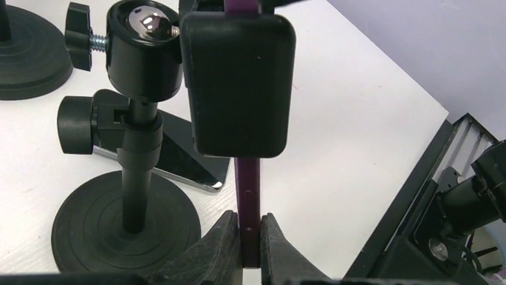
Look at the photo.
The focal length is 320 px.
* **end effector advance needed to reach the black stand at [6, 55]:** 181 mm
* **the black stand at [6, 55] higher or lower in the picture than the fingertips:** higher
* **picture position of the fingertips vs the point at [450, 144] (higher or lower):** lower
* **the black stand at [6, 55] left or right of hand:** left
